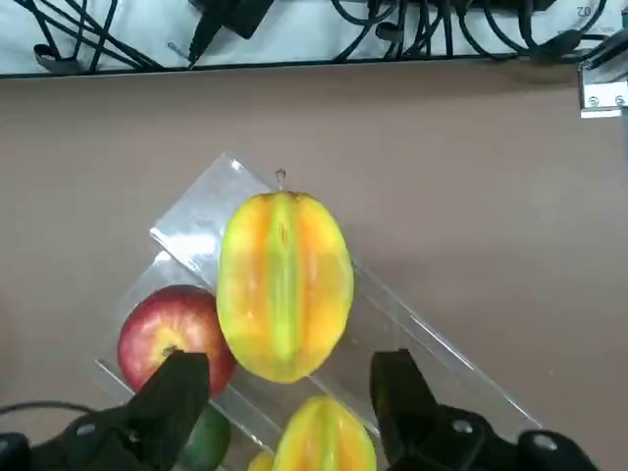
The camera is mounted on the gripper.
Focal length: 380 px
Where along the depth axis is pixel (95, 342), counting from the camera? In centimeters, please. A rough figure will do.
38cm
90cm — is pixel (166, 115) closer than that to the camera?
yes
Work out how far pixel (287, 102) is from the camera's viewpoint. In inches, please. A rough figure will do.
16in
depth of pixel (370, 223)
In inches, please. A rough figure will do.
16in
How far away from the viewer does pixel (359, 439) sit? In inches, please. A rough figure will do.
10in
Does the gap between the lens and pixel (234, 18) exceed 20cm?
yes
